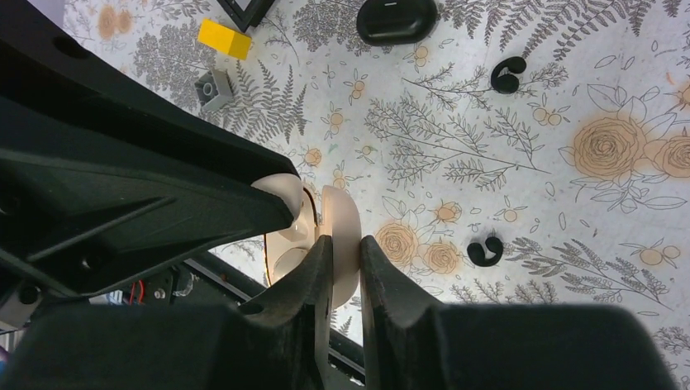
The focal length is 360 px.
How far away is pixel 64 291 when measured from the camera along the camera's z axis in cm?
12.0

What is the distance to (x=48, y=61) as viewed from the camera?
0.340ft

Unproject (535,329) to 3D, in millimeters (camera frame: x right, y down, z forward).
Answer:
(17, 12, 32)

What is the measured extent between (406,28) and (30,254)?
26.8cm

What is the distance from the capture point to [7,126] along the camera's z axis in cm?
8.9

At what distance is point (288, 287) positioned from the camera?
0.295 feet

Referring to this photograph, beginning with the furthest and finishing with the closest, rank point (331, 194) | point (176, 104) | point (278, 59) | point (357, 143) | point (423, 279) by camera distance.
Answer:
1. point (176, 104)
2. point (278, 59)
3. point (357, 143)
4. point (423, 279)
5. point (331, 194)

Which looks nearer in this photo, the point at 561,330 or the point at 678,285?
the point at 561,330

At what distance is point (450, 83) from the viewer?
286 millimetres

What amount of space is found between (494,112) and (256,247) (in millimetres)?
274

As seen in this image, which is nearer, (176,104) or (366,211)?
(366,211)

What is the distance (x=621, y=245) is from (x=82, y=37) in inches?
27.77

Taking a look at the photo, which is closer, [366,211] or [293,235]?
[293,235]

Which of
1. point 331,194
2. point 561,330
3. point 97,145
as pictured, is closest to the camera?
point 561,330

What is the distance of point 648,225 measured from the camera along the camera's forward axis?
0.23 m

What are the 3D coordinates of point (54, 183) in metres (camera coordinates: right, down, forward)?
(-0.086, -0.003, 0.105)

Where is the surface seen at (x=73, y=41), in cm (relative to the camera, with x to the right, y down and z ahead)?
(-8.6, -4.9, 11.4)

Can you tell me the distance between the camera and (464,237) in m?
0.29

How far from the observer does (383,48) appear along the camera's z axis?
311mm

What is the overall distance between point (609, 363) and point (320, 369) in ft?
0.22

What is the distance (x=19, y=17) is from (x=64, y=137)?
4.3 centimetres

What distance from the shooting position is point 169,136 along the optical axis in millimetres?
117

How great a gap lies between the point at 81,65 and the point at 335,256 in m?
0.10
